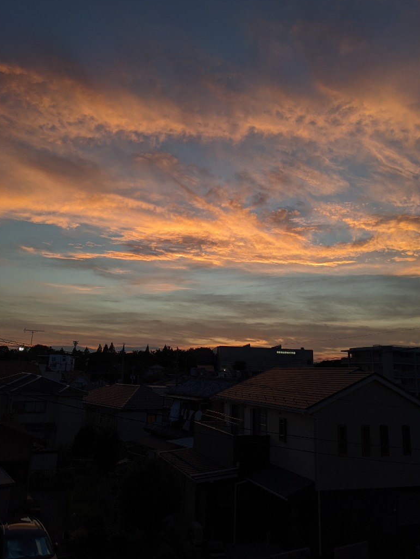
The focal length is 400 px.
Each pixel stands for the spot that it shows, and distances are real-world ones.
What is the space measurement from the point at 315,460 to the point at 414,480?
20.7ft

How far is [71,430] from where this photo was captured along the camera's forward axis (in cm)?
4091

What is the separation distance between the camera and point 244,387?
28532mm

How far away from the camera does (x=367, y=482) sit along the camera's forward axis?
1938 centimetres

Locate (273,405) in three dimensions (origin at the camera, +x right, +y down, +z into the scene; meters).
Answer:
(3.44, 6.81, 21.68)

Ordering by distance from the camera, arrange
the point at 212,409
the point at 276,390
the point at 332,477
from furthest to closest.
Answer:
1. the point at 212,409
2. the point at 276,390
3. the point at 332,477

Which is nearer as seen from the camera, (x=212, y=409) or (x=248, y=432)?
(x=248, y=432)

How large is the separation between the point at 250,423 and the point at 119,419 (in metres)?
20.9

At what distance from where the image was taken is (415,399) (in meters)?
21.1

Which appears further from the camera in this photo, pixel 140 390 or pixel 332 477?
pixel 140 390

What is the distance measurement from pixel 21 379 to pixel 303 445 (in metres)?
33.8

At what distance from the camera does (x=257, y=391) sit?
26.3m

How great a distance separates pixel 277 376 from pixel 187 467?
8888 millimetres

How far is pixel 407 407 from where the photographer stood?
21.2m

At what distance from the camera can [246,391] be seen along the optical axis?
27235 millimetres

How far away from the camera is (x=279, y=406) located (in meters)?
21.0

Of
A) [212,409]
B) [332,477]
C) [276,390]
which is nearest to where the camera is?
[332,477]

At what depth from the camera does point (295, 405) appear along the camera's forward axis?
788 inches

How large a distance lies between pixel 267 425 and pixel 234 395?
4.92 metres

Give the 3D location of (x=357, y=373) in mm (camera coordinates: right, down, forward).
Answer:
(7860, 4998, 21336)

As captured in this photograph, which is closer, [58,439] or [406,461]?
[406,461]

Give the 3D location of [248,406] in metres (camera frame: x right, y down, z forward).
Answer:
(2.45, 8.06, 25.33)

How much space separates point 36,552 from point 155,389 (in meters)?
52.3
